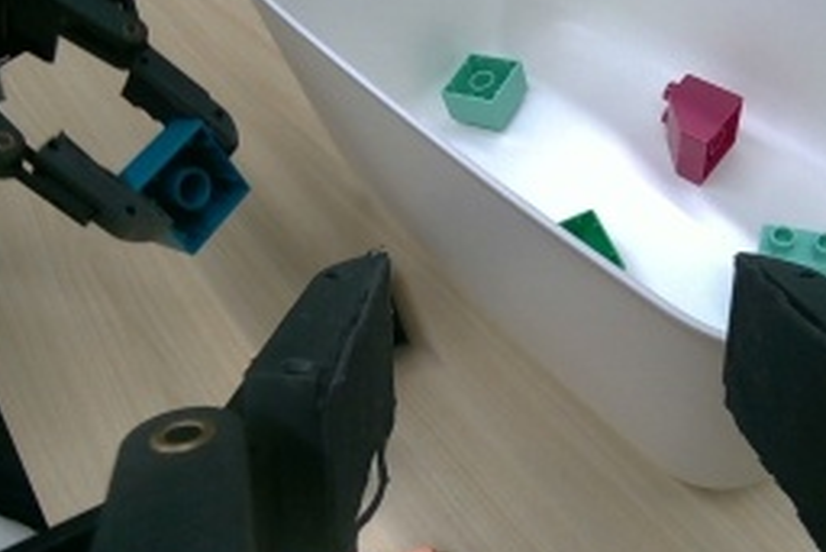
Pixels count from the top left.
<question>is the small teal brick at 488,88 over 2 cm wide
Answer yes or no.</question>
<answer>yes</answer>
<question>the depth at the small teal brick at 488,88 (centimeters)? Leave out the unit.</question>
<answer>35.7</answer>
